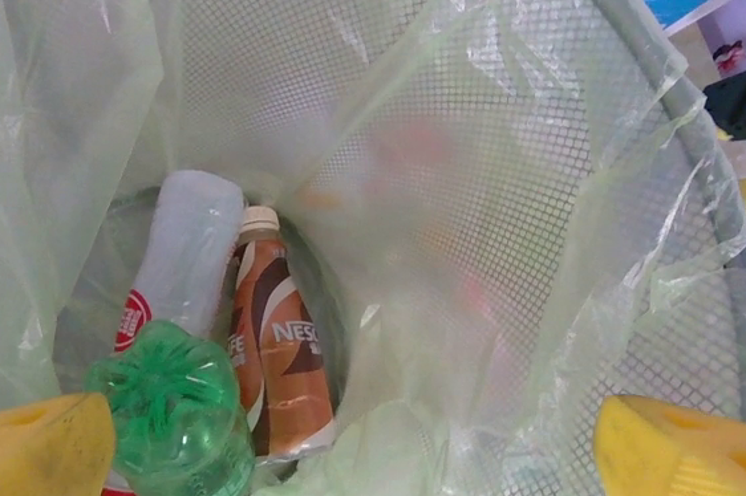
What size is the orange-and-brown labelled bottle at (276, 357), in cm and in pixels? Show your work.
Real span ≈ 15.4 cm
Edges: (244, 219), (300, 455)
Span in pixels = √((300 − 244)² + (455 − 219)²) = 243 px
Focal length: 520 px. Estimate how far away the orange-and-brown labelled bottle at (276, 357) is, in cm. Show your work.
Depth = focal length × real span / span in pixels = 520 × 15.4 / 243 = 33.0 cm
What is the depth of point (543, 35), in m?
0.17
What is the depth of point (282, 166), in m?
0.31
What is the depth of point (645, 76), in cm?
15.5
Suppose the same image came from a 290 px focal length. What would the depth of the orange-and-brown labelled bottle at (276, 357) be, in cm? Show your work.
Depth = focal length × real span / span in pixels = 290 × 15.4 / 243 = 18.4 cm
